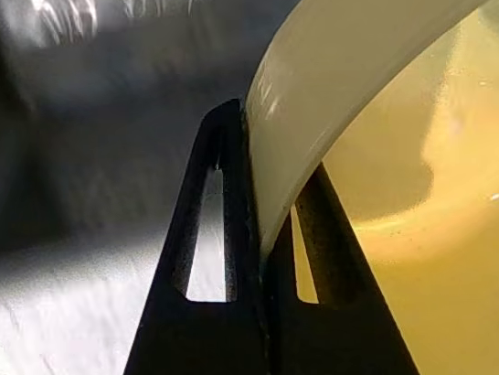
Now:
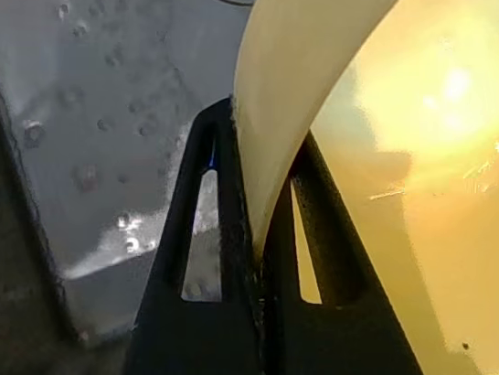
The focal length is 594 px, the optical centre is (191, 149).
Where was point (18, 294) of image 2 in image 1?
out of view
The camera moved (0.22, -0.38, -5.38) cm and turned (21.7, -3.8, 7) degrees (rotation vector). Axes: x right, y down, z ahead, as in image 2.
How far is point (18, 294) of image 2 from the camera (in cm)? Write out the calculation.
Same point in image 1: out of view, so can't triangulate
Estimated depth ≈ 33.5 cm
